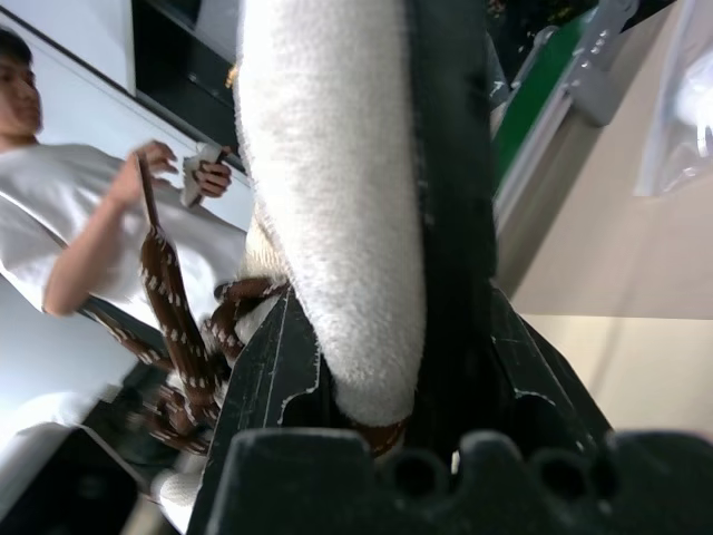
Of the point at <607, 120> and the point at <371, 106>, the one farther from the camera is the point at <607, 120>.
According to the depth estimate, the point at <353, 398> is 6.1 centimetres from the camera.
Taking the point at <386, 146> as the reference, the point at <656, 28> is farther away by 38.0 centimetres.
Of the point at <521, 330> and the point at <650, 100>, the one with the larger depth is the point at <650, 100>.
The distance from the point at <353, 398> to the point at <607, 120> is 47.2 centimetres.
